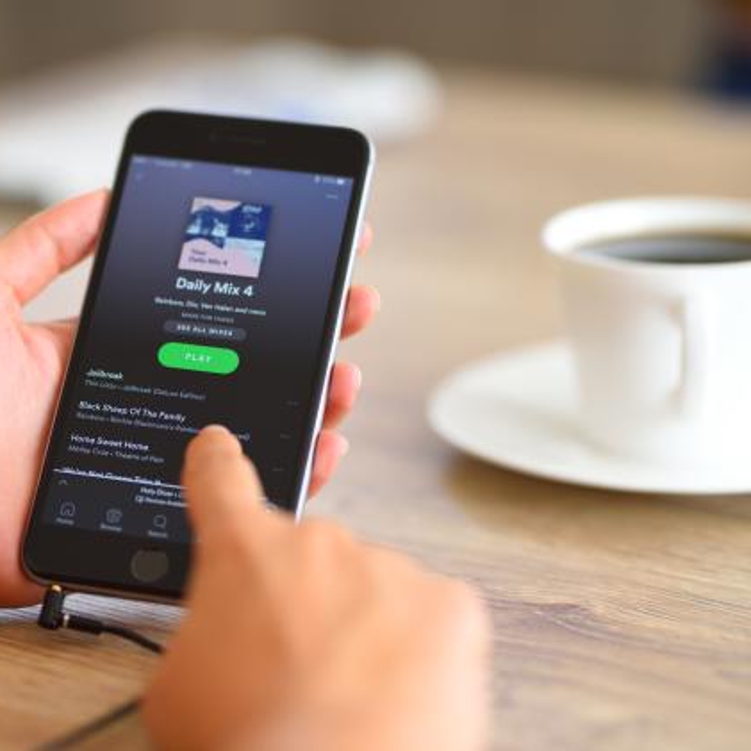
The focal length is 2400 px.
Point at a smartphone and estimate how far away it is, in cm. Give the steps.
Position in the image: (197, 339)
Opposite edges: (86, 589), (289, 125)
Size in the image = sqrt((289 - 86)**2 + (589 - 125)**2) = 506 px
Physical size ~ 13.7 cm
Depth = focal length * physical size / size in the image = 2400 * 13.7 / 506 = 65.0 cm
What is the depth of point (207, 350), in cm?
64.7
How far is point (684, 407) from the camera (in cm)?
68.1
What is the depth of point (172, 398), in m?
0.641
